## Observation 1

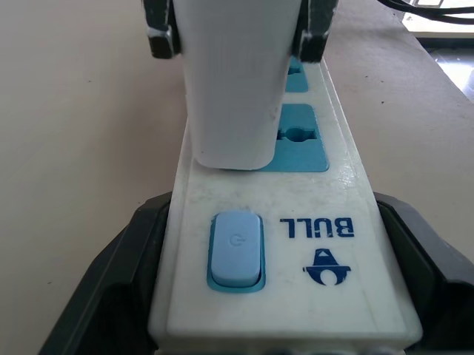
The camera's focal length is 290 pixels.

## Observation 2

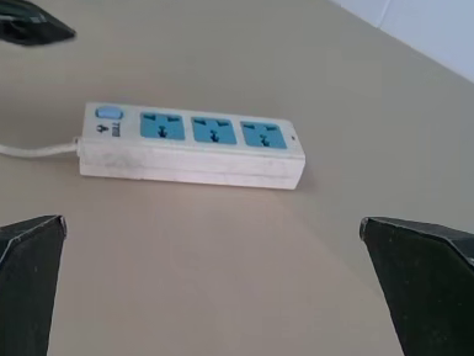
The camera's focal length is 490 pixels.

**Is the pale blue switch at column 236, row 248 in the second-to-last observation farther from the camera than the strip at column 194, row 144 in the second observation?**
no

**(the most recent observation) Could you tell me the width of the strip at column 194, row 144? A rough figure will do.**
0.06 m

